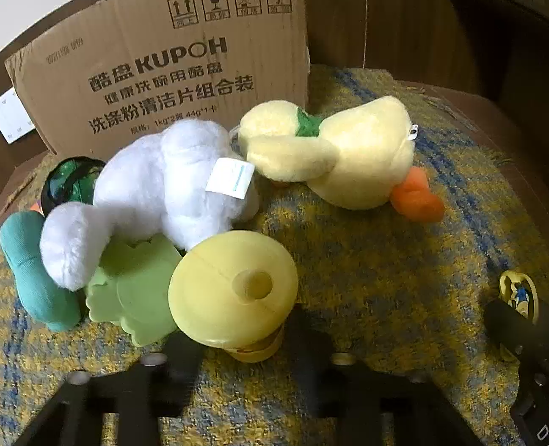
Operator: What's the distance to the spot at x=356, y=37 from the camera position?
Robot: approx. 297 mm
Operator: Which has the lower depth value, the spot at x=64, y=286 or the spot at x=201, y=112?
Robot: the spot at x=64, y=286
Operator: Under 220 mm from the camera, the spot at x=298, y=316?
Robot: yes
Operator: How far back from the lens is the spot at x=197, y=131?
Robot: approx. 117 mm
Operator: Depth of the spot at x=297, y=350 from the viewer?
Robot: approx. 83 mm
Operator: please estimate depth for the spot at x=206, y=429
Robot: approx. 89 mm
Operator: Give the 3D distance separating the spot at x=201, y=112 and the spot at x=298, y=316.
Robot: approx. 168 mm
